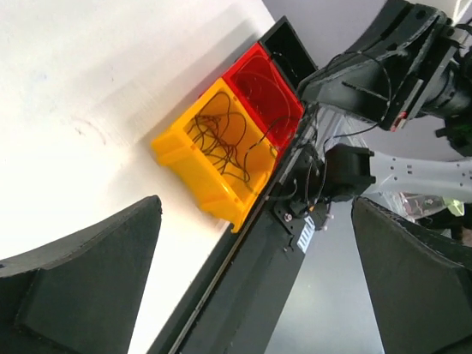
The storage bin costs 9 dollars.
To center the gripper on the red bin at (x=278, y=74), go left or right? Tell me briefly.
Right for the red bin at (x=278, y=74).

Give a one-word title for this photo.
Workspace

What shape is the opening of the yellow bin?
Roughly rectangular

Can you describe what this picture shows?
A wrist or gripper camera looks down at a white tabletop with colored bins along its edge, one of them holding dark cables, with black equipment beyond and two dark gripper fingers in the foreground.

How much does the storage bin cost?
9 dollars

